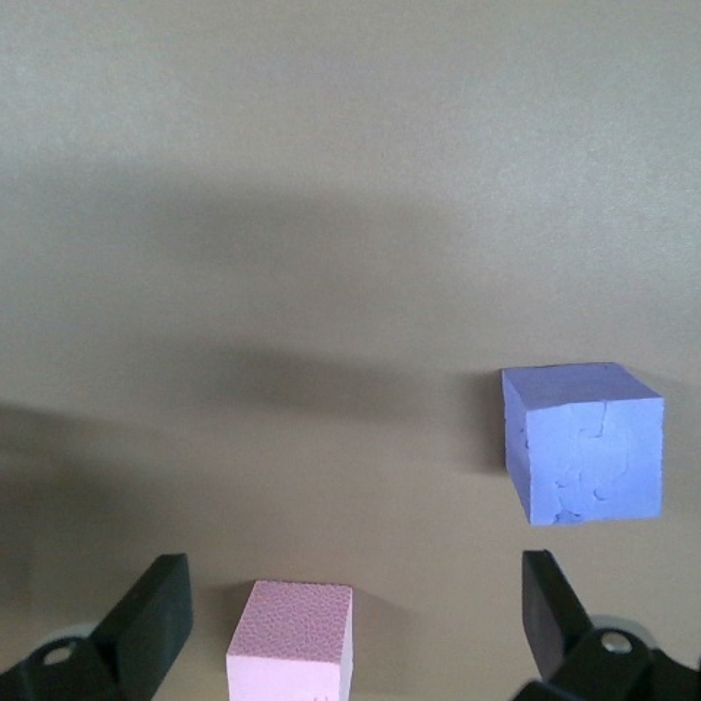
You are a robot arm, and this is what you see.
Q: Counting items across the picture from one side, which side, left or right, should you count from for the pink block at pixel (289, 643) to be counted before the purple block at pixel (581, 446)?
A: left
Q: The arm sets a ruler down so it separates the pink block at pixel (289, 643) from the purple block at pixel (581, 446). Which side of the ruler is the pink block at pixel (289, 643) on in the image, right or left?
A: left
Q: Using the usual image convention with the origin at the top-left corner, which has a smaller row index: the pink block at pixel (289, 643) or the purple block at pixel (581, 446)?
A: the purple block
